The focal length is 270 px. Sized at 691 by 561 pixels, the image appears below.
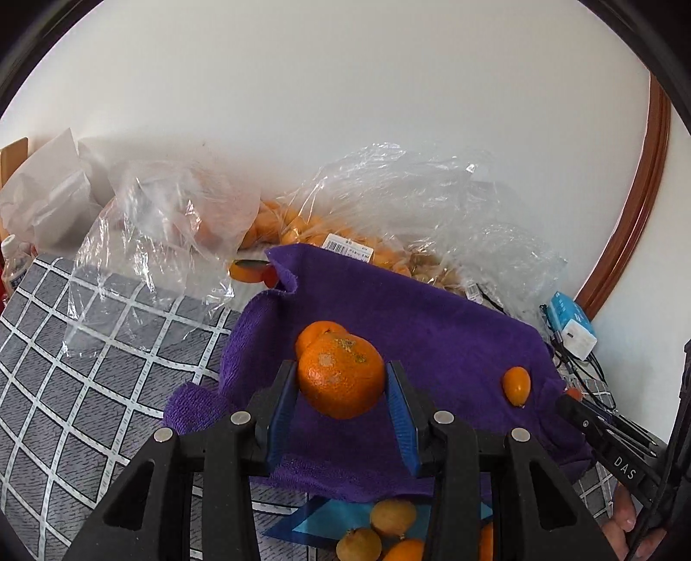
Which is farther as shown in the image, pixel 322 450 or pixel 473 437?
pixel 322 450

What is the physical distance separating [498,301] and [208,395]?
349 mm

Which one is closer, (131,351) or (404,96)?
(131,351)

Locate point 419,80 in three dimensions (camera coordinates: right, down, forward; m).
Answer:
(0.108, -0.304, 0.262)

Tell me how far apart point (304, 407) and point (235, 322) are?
0.087 meters

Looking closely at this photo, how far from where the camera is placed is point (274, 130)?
12.05 inches

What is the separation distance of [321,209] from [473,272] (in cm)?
21.3

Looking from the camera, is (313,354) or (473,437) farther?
(313,354)

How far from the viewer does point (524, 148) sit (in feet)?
1.005

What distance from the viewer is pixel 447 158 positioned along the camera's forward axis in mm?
248

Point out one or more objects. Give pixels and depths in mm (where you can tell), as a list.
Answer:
- purple towel [432, 328]: 274 mm
- kumquat [516, 385]: 211 mm
- large orange mandarin [341, 378]: 102 mm
- smaller orange [313, 335]

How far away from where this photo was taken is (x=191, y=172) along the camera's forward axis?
229 millimetres

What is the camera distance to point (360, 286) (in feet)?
0.868

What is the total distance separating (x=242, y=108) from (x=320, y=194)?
181 millimetres

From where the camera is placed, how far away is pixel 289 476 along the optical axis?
0.352 ft

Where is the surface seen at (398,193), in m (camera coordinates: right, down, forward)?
(0.075, -0.138, 0.323)

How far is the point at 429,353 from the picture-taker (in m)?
0.241

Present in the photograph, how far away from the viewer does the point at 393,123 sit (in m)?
0.303
